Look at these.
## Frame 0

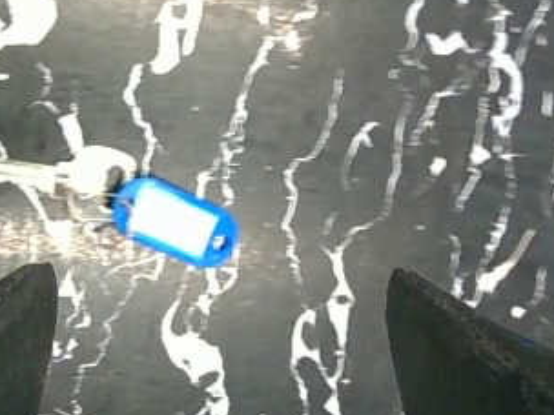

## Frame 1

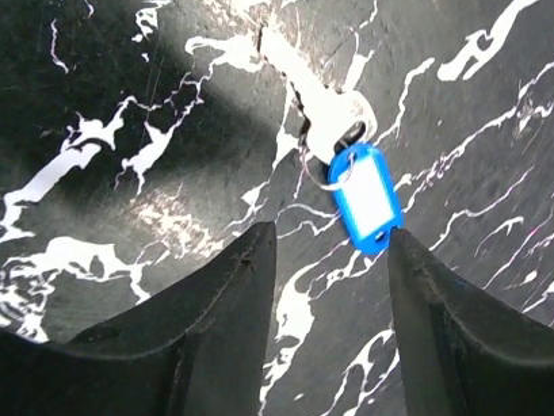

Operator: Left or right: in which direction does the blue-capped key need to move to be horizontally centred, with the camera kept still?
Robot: Left
